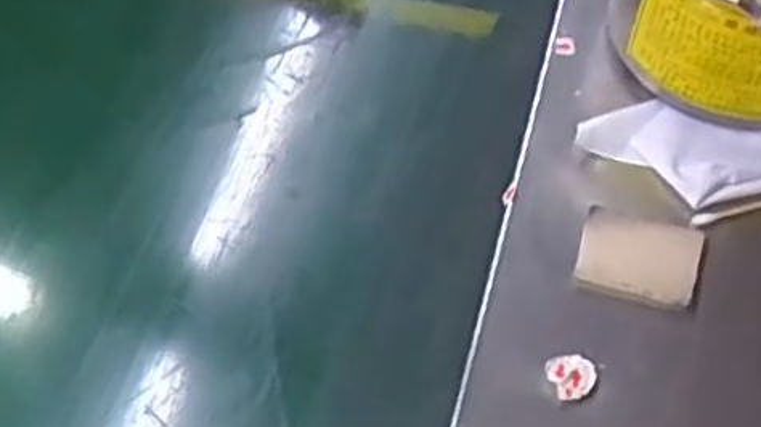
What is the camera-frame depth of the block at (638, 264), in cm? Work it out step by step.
Opposite edges: (578, 247), (699, 274)
Real size across the line of sight ≈ 6.0 cm
Apparent size = √((699 - 578)² + (274 - 247)²) = 124 px
Focal length ≈ 1020 px
Distance from the camera = focal length · real size / apparent size = 1020 · 6.0 / 124 = 49.4 cm
